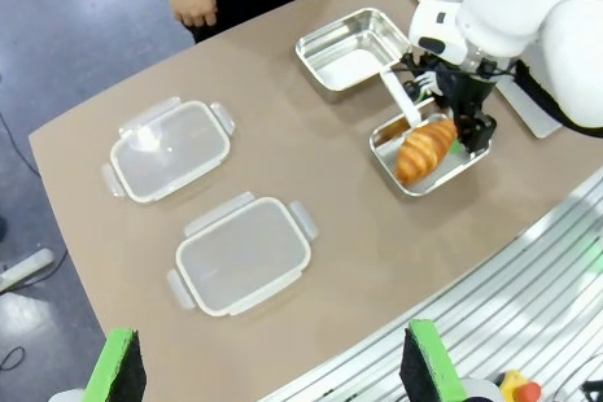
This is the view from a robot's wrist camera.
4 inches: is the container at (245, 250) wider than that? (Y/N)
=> Y
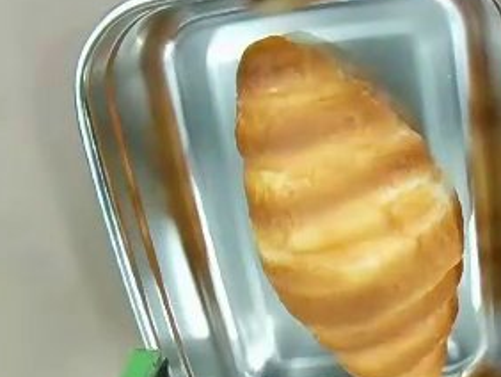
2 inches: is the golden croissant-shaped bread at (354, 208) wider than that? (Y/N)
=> Y
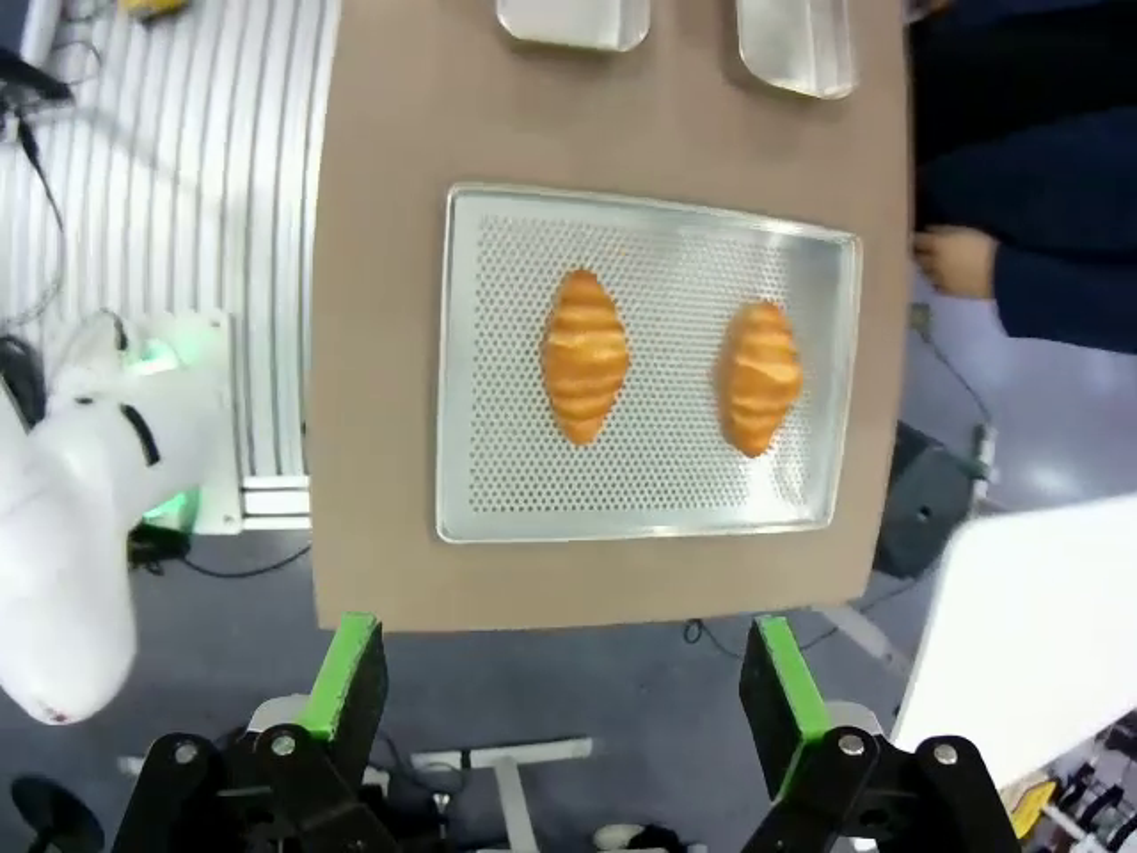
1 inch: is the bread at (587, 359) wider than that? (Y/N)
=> Y
